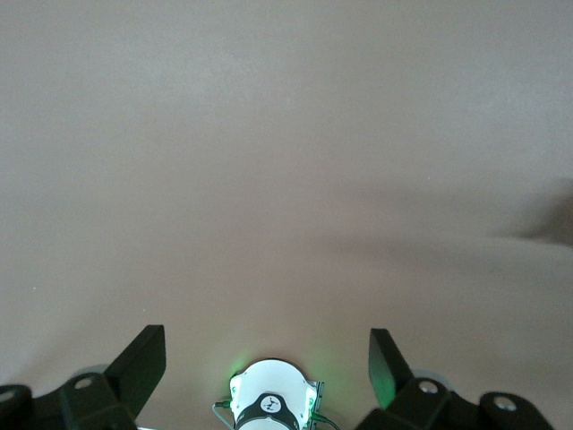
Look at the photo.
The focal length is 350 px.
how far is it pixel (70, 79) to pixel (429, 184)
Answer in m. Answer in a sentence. The vector from pixel (70, 79) to pixel (429, 184) has a length of 0.637 m.
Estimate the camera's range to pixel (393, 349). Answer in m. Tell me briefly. Pixel (393, 349) is at a depth of 0.131 m.
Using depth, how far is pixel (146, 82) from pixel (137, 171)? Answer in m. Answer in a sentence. Pixel (137, 171) lies at a distance from pixel (146, 82) of about 0.153 m.
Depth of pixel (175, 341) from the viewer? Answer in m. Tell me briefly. The camera sees pixel (175, 341) at a depth of 0.714 m.
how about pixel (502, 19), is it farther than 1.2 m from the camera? No.
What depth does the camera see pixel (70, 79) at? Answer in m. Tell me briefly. The depth at pixel (70, 79) is 0.585 m.
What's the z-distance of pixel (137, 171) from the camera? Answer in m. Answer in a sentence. Seen from the camera, pixel (137, 171) lies at a depth of 0.621 m.
